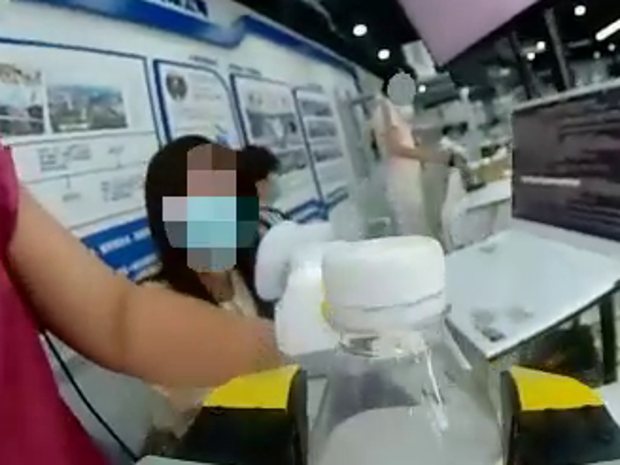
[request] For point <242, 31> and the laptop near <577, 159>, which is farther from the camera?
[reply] point <242, 31>
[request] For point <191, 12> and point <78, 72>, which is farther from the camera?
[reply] point <191, 12>
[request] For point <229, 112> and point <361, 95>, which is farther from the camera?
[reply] point <361, 95>
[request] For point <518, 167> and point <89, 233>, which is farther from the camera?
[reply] point <89, 233>
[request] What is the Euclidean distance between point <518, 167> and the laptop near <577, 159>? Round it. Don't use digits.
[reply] eighteen centimetres
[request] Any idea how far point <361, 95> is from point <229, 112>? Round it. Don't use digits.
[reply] three hundred eighteen centimetres
